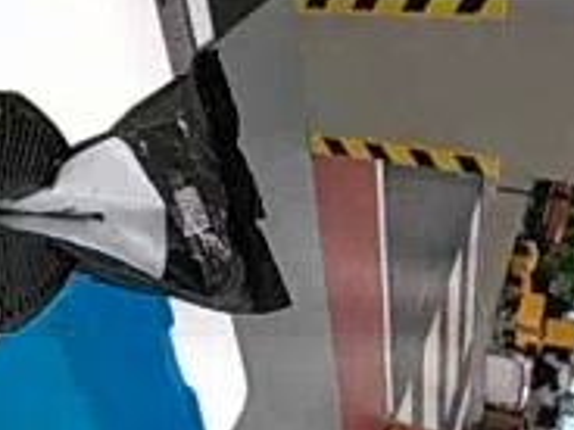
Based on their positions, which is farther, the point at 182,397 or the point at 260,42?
the point at 260,42

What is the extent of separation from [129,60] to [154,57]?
0.036 meters

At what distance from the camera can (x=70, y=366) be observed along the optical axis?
589mm

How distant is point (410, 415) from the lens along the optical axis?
18.697 ft

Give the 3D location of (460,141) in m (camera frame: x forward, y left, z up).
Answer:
(2.598, -0.666, 0.283)

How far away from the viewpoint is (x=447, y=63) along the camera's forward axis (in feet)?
8.005

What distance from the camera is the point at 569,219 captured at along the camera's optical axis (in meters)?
9.827

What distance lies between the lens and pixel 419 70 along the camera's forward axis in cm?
250.1

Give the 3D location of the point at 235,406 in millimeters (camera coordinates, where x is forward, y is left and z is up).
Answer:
(890, 68, -252)

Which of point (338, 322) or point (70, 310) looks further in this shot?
point (338, 322)

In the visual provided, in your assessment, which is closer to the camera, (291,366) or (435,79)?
(435,79)

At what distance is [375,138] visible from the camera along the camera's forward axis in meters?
2.752

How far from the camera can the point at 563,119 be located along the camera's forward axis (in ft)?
7.808

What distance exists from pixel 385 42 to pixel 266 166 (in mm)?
642

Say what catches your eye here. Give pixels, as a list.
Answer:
- packet (204, 197)

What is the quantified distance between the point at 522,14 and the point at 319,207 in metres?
1.310

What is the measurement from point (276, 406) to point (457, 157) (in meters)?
1.422

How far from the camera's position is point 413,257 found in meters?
4.955
